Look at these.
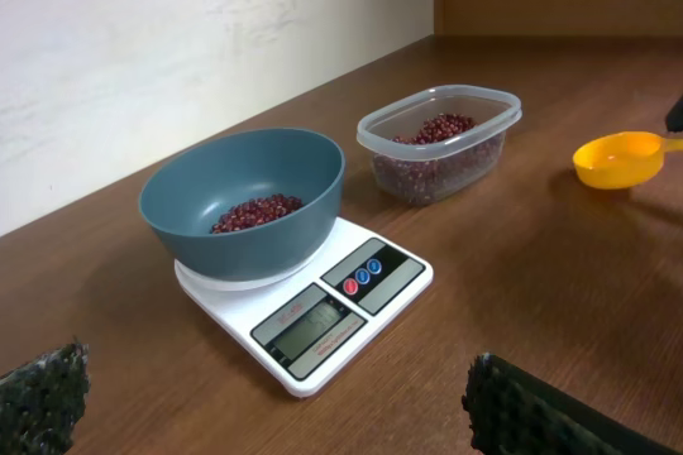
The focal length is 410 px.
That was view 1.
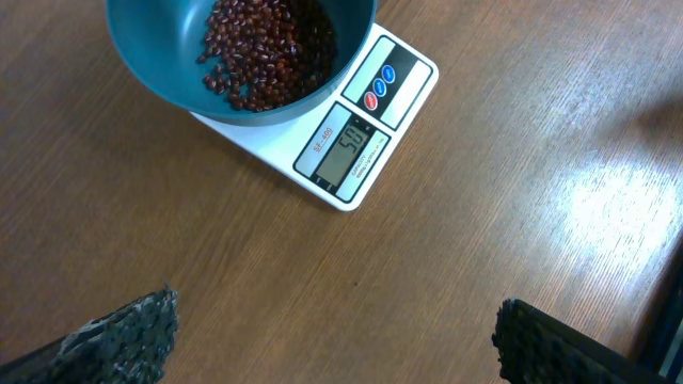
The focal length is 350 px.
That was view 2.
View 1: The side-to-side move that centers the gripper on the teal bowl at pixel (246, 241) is 2.5 cm to the left.
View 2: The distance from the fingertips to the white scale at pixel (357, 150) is 20.4 cm.
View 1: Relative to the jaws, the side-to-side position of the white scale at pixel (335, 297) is 4.0 cm to the right.
